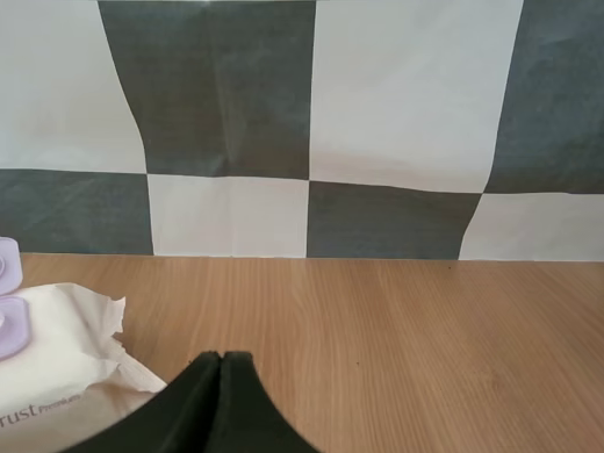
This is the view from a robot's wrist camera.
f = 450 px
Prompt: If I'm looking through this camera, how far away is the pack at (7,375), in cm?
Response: The distance from the camera to the pack at (7,375) is 19.7 cm.

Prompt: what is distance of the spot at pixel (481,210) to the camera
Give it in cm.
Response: By my estimate, the spot at pixel (481,210) is 42.9 cm from the camera.

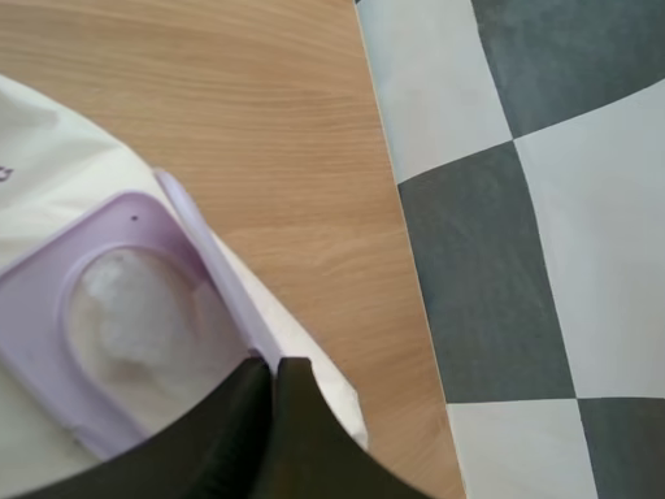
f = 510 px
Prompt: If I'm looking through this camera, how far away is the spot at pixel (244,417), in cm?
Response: The distance from the camera to the spot at pixel (244,417) is 8.5 cm.

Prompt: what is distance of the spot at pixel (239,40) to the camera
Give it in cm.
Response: By my estimate, the spot at pixel (239,40) is 27.3 cm from the camera.

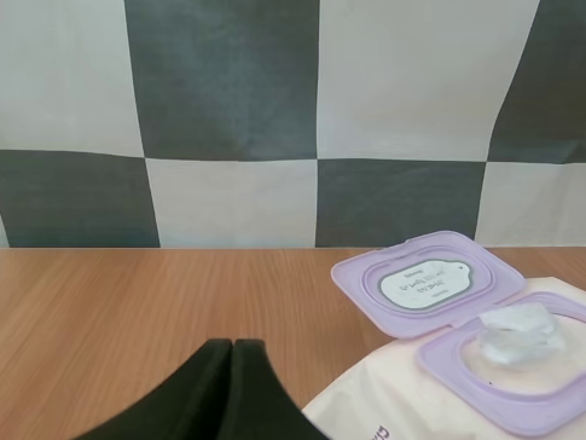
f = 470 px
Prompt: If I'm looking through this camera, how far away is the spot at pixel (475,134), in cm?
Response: The distance from the camera to the spot at pixel (475,134) is 40.8 cm.

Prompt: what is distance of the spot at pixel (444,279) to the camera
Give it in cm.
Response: By my estimate, the spot at pixel (444,279) is 28.8 cm from the camera.

